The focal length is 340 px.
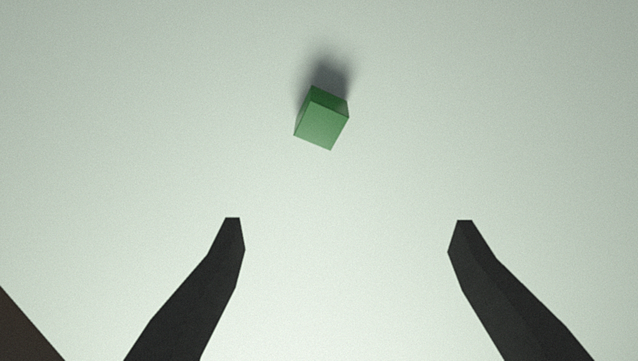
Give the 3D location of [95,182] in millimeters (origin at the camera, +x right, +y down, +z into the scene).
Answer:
(-203, 2, 309)

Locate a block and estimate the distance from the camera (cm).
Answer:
[321,118], 23.7 cm

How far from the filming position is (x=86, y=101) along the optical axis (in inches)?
10.37

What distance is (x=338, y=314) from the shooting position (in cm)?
42.6

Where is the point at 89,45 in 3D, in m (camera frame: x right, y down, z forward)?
(-0.161, -0.095, 0.239)

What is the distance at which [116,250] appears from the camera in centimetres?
36.2

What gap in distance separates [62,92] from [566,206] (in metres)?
0.443

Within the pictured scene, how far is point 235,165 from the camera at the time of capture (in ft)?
0.973

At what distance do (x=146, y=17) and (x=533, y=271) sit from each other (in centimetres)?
43.5

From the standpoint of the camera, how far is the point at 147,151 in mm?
290

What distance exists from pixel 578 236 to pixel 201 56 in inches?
15.27

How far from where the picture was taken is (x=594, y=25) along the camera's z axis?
22.8cm

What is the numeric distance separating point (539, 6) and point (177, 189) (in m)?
0.314

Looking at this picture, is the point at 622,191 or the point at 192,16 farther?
the point at 622,191

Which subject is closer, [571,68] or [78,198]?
[571,68]

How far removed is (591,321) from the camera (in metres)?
0.429

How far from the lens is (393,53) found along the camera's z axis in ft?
0.788

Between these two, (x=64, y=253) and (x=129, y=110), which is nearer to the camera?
(x=129, y=110)
